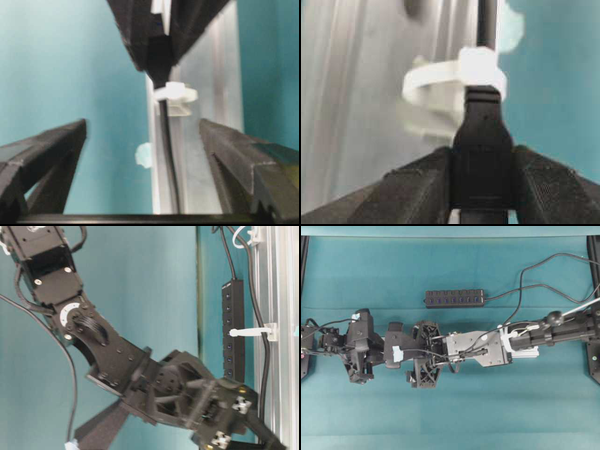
How far away does pixel 354,32 sit from the point where this was shot? Tell me briefly. Answer: Its depth is about 198 mm.
How far apart, point to point, are pixel 553,65 and pixel 567,32? Tell me briefly. Answer: Just about 13 mm.
Work out how far pixel 563,104 is from pixel 354,32. Tell me briefly. Answer: About 74 mm, straight-line.
